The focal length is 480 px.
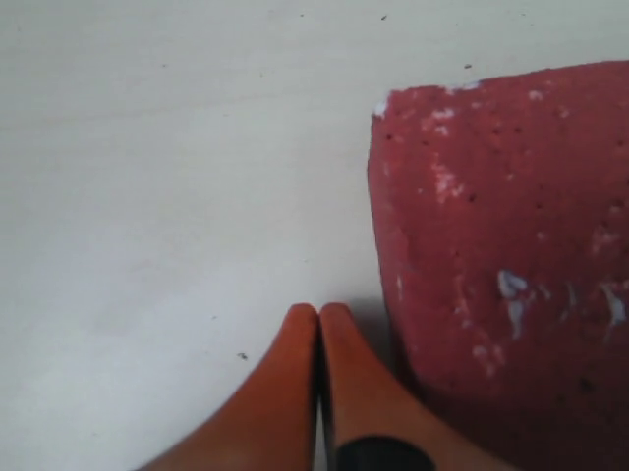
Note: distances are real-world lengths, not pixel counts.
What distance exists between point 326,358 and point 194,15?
0.415 feet

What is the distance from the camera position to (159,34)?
0.534 ft

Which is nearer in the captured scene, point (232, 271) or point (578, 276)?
point (578, 276)

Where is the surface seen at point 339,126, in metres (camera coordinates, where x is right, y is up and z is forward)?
(0.008, 0.027, 0.150)

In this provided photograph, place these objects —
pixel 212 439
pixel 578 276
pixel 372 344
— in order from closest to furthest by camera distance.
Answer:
pixel 212 439 → pixel 578 276 → pixel 372 344

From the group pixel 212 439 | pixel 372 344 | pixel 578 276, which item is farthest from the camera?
pixel 372 344

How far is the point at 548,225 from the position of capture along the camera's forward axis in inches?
3.56

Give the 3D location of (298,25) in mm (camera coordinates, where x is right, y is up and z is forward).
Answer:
(-5, 62, 160)

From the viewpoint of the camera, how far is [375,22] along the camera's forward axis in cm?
15.9

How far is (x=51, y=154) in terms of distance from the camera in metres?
0.154

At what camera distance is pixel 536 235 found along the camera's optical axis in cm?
9.0

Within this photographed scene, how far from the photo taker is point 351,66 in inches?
6.12

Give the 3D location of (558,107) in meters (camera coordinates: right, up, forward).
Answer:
(0.048, 0.021, 0.096)

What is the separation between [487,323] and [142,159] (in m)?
0.112

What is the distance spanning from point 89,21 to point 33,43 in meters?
0.020

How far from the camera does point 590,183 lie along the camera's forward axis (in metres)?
0.091

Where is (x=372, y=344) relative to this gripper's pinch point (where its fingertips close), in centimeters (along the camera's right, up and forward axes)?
(1.5, -0.4, 1.3)

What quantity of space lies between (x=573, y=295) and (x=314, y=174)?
0.079 meters

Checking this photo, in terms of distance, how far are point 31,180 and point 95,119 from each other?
2.7 centimetres

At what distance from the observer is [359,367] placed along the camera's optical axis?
0.280 ft

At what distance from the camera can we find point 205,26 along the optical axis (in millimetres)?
162

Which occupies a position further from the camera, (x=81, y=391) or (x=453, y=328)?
(x=81, y=391)

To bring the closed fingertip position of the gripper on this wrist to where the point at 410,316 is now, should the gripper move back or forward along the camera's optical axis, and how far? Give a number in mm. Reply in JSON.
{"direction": "back", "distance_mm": 23}

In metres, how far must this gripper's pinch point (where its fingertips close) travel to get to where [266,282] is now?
0.027

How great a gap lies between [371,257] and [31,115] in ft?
0.386

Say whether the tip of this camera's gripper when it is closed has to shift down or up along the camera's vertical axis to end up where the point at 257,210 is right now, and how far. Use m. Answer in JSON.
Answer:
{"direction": "up", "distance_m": 0.033}

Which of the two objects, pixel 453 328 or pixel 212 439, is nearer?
pixel 212 439
